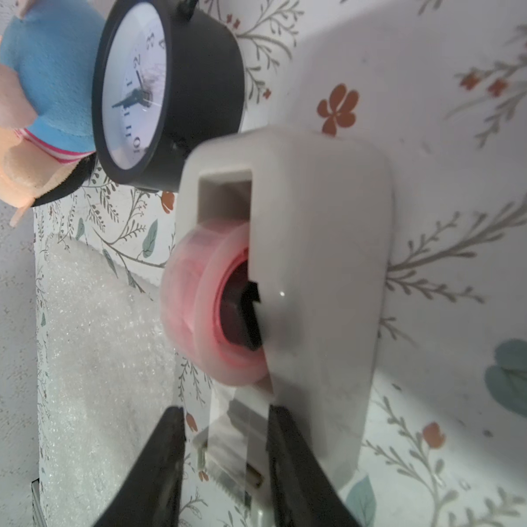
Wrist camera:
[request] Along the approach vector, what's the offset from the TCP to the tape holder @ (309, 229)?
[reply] 0.6 centimeters
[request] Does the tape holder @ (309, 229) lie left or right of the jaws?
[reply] right
